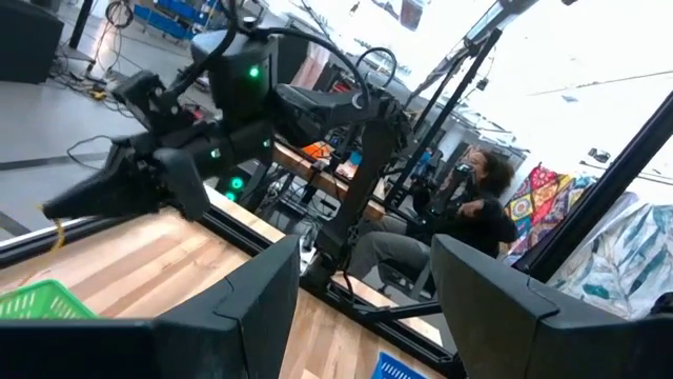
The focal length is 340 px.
Aligning the TCP with the green basket at (43, 300) requires a shift to the left.
The gripper's remaining advance to be level with the green basket at (43, 300) is 21.5 cm.
In the eye-in-hand camera, the up/down gap between the gripper's aim and the green basket at (43, 300) is 18.7 cm down.
